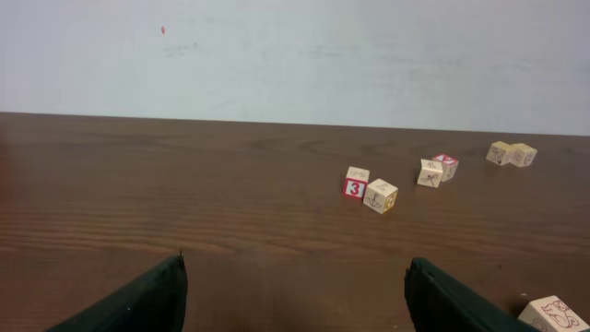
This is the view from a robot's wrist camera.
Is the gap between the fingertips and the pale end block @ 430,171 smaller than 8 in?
Nope.
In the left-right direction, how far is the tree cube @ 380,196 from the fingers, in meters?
For the tree cube @ 380,196: 0.106 m right.
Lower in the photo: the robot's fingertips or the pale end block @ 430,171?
The robot's fingertips are lower in the photo.
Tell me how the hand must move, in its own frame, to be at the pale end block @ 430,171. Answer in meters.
Go 0.194 m right, 0.125 m down and 0.315 m forward.
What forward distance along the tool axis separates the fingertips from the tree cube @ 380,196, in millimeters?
Something like 253 mm.
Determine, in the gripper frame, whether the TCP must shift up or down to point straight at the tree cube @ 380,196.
In the end effector's frame, the vertical direction toward the tree cube @ 380,196 is down.
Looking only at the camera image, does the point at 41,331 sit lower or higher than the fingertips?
In the camera image, the point at 41,331 appears lower than the fingertips.
